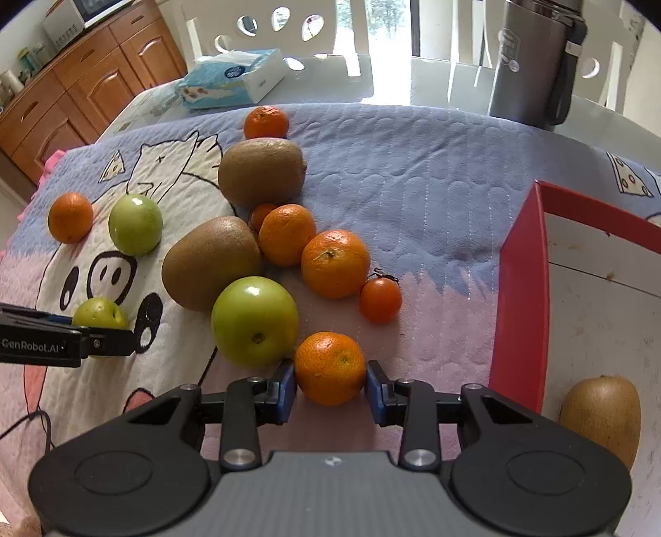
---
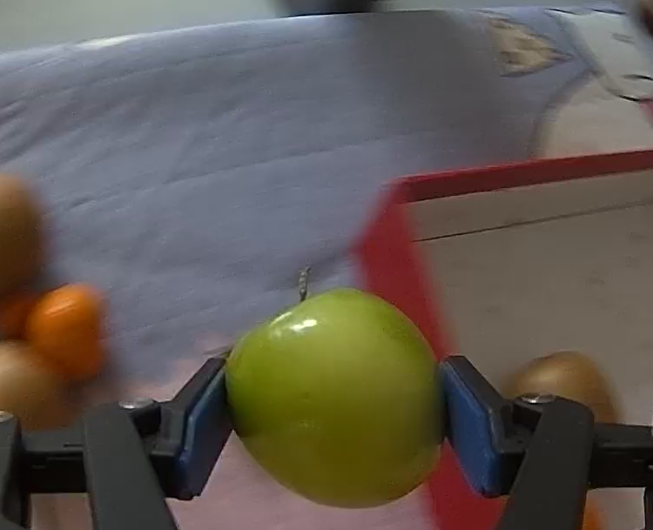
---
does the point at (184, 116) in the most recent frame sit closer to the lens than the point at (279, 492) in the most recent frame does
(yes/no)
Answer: No.
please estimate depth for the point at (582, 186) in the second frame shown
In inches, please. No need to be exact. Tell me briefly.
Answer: Roughly 13 inches.
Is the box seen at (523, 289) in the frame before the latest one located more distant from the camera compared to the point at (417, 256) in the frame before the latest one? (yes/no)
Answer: No.
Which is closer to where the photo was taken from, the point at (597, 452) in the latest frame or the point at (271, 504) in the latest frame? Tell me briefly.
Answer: The point at (597, 452) in the latest frame is nearer.
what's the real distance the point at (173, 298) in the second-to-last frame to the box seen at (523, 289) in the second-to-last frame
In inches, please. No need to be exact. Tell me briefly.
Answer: I'd say 8 inches.
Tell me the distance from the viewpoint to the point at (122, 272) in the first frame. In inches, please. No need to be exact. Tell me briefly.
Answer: 9 inches or so.
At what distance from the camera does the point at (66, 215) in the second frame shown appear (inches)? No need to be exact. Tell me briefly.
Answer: Approximately 12 inches.
